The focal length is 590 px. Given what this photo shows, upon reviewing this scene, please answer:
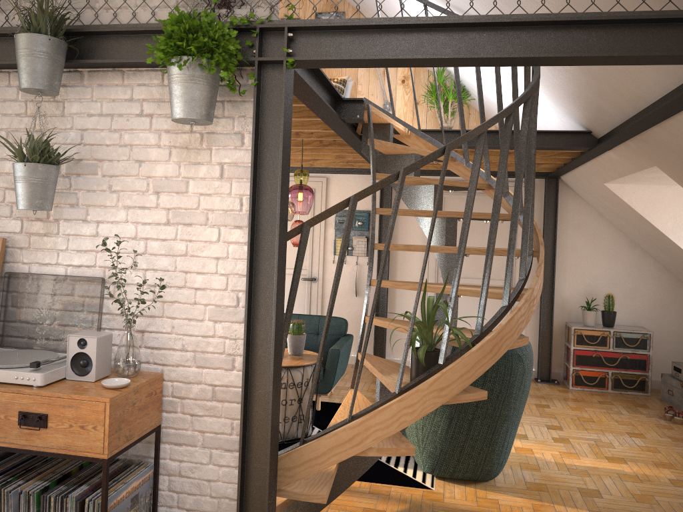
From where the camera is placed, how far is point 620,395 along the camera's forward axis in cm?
633

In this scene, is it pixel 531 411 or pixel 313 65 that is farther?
pixel 531 411

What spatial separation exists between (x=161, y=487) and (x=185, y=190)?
1356mm

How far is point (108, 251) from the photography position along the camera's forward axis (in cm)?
258

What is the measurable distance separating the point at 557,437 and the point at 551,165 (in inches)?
106

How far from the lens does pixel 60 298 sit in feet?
9.10

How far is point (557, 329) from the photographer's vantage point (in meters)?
6.89

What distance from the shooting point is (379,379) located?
3.16 metres

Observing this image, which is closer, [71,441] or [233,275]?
[71,441]

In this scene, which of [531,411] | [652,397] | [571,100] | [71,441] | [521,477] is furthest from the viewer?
[652,397]

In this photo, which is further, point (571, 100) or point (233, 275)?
point (571, 100)

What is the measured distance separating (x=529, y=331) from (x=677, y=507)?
3312mm

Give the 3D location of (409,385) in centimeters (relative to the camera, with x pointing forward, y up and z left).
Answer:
(274, -72, -32)

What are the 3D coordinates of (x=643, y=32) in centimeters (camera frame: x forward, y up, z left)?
(230, 77, -118)

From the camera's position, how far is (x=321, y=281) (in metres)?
7.38

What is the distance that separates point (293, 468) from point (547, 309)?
489cm

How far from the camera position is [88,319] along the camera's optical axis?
8.98 ft

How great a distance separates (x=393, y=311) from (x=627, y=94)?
4257mm

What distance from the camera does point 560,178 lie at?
22.3 feet

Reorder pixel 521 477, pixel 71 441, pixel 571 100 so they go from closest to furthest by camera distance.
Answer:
pixel 71 441
pixel 521 477
pixel 571 100

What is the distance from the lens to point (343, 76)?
24.0 feet

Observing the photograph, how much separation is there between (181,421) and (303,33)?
5.94 feet

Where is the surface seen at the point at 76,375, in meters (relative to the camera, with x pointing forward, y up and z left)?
(2.47, -0.61, 1.11)
